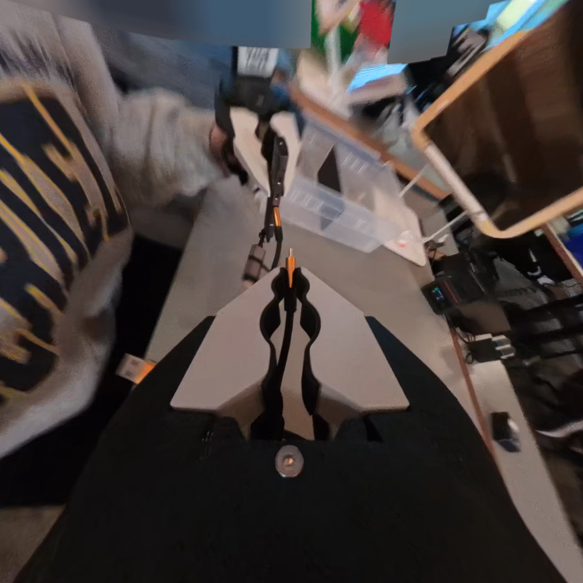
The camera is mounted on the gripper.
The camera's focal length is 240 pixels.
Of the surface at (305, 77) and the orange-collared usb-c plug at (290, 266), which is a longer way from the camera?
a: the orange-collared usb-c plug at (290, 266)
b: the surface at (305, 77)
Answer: b
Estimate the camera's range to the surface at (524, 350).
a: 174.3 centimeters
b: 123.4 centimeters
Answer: a
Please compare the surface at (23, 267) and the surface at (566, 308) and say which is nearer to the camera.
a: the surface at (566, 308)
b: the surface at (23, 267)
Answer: b
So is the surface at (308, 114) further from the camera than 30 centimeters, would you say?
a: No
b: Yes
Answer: b
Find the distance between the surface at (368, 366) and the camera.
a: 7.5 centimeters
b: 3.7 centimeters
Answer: a
